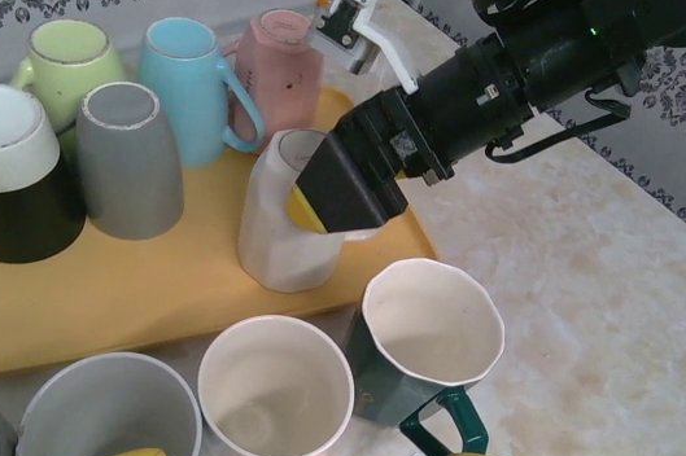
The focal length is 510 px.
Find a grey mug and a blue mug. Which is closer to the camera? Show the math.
Grey mug: pixel (126, 147), depth: about 34.8 cm
Blue mug: pixel (184, 66), depth: about 39.1 cm
Depths: 34.8 < 39.1
Closer to the camera: grey mug
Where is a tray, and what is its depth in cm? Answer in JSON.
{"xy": [112, 293], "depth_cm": 38.6}
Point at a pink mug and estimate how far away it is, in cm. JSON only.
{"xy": [279, 69], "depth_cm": 42.0}
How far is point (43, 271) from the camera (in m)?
0.385
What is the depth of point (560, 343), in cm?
43.5
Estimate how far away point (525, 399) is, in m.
0.399
